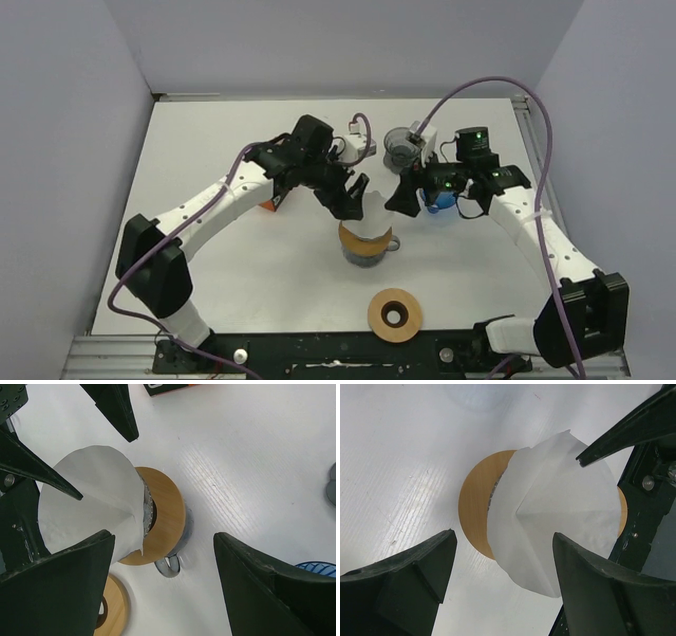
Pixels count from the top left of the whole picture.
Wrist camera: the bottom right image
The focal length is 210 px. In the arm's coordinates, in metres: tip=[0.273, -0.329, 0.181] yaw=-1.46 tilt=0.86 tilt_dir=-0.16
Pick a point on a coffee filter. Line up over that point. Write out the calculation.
Coffee filter: pixel (560, 520)
Going straight down, the gripper lands at: (503, 534)
Offset right in the image ≈ 0.035 m
Offset up in the image ≈ 0.011 m
Image right, in the arm's axes = (cos(yaw), sin(yaw)) = (cos(-1.46), sin(-1.46)) = (0.111, -0.994)
Image up, in the arm's axes = (-sin(yaw), cos(yaw)) = (0.994, 0.111)
Move = offset right × image right + offset up × image up = 0.035 × (0.111, -0.994) + 0.011 × (0.994, 0.111) = (0.015, -0.034) m
Goal = tip + move = (0.273, -0.329) + (0.015, -0.034) = (0.288, -0.363) m
Distance to move = √(0.015² + (-0.034)²) = 0.037 m
Lined up to begin with (within 0.02 m)? 0.037 ≥ 0.02, so no
